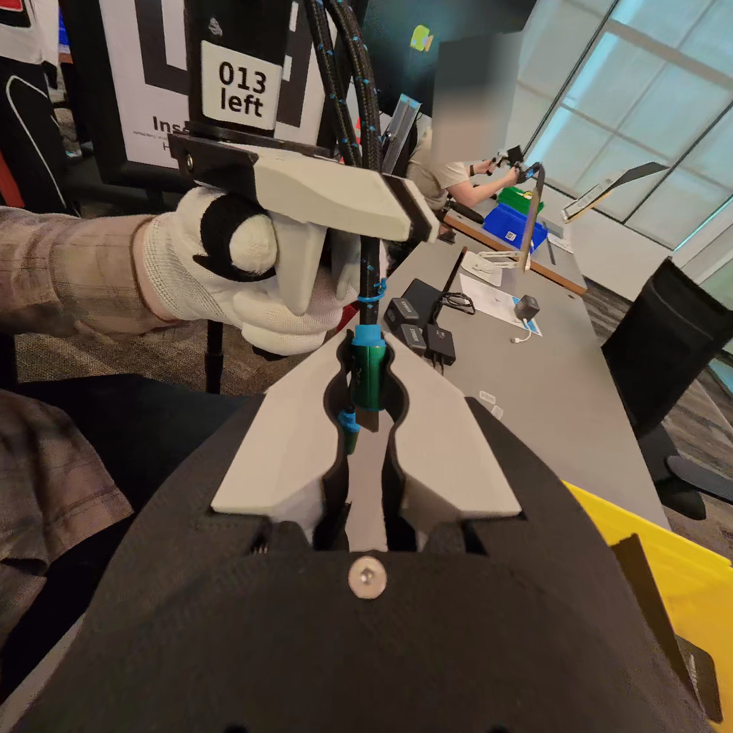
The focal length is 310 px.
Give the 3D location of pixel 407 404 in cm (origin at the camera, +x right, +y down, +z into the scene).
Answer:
(1.2, 1.1, 9.2)

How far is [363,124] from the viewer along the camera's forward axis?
10.1 cm

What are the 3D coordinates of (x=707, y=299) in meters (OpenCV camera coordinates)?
(0.895, -0.176, 0.807)

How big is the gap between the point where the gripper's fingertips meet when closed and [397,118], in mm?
1664

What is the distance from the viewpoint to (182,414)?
1.454 feet

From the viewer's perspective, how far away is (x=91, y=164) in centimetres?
116.8

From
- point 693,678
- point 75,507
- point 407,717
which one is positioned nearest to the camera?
point 407,717

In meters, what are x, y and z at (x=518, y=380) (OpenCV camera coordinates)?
(0.379, 0.036, 0.767)

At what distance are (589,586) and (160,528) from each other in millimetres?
78

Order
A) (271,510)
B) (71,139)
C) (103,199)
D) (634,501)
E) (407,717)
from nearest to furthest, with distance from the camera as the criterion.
(407,717) → (271,510) → (634,501) → (103,199) → (71,139)

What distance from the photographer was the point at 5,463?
0.264 metres

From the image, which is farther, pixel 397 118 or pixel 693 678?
pixel 397 118

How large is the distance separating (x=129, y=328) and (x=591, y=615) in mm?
315

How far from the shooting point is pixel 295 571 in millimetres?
50

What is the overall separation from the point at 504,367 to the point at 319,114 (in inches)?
25.92

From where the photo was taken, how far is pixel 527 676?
1.59 inches

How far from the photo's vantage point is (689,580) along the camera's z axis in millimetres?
389

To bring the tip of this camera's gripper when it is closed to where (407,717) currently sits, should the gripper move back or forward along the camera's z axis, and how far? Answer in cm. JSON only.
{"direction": "back", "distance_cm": 11.5}

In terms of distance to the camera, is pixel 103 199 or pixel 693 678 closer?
pixel 693 678

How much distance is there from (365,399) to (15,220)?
313 millimetres

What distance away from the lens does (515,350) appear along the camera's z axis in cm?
86.7

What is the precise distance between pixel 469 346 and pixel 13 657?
81.9 cm

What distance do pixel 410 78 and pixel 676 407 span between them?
12.008ft

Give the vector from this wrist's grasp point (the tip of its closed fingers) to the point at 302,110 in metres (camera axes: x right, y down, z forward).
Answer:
(-0.074, -0.278, 0.200)

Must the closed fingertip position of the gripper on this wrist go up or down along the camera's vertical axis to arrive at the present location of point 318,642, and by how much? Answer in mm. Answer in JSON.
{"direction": "down", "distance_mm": 53}

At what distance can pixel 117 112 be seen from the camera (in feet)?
0.936

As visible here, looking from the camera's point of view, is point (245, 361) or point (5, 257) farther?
point (245, 361)
